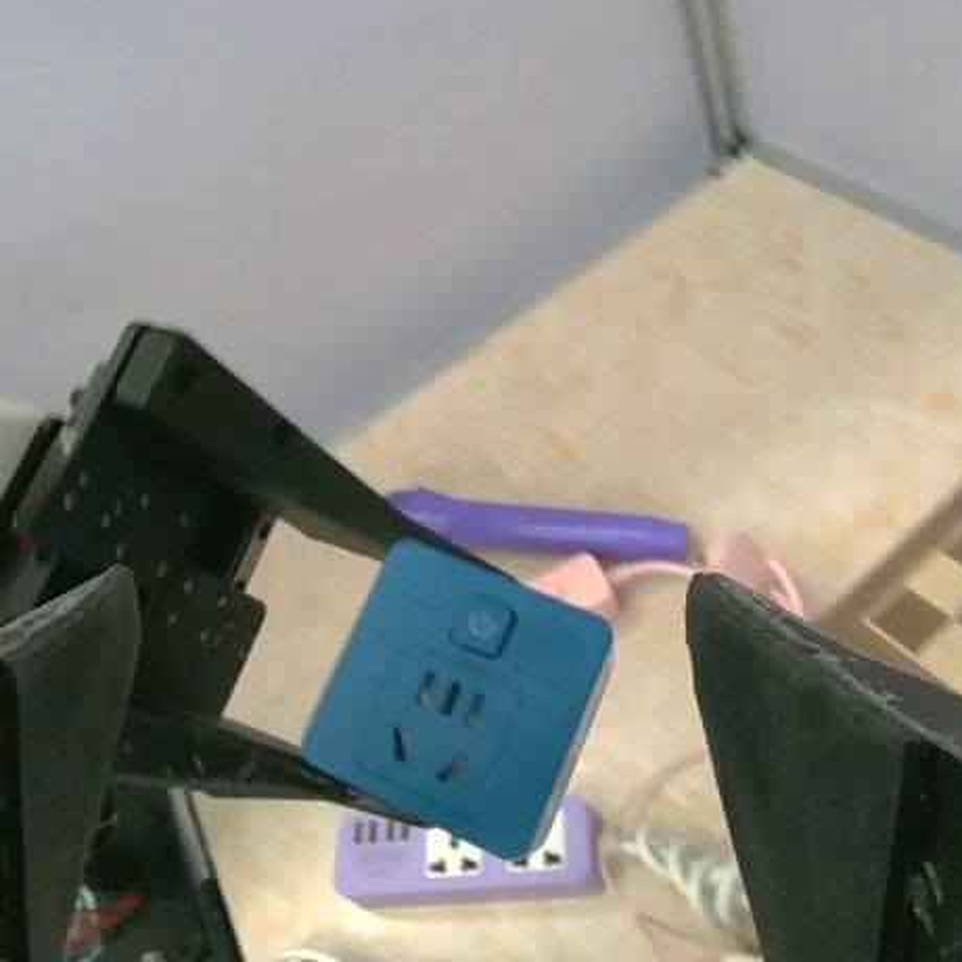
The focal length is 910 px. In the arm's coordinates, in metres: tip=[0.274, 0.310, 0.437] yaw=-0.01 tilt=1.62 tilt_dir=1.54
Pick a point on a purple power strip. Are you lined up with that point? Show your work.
Purple power strip: pixel (406, 866)
Spot straight below the gripper: (536, 778)
Offset right in the picture ≈ -0.159 m
Offset up in the picture ≈ 0.107 m (measured in the arm's xy plane; from this camera angle, the point appears below the landing spot)
Picture right, in the arm's axes = (cos(yaw), sin(yaw)) = (cos(-0.01), sin(-0.01)) = (1.000, -0.010)
Picture up, in the arm's axes = (-sin(yaw), cos(yaw)) = (0.010, 1.000)
Move = offset right × picture right + offset up × picture up = -0.159 × (1.000, -0.010) + 0.107 × (0.010, 1.000) = (-0.158, 0.109) m
New position = tip + move = (0.274, 0.310) + (-0.158, 0.109) = (0.116, 0.419) m
Length of the move = √((-0.158)² + 0.109²) = 0.192 m
Lined up (within 0.02 m)? 0.192 ≥ 0.02, so no
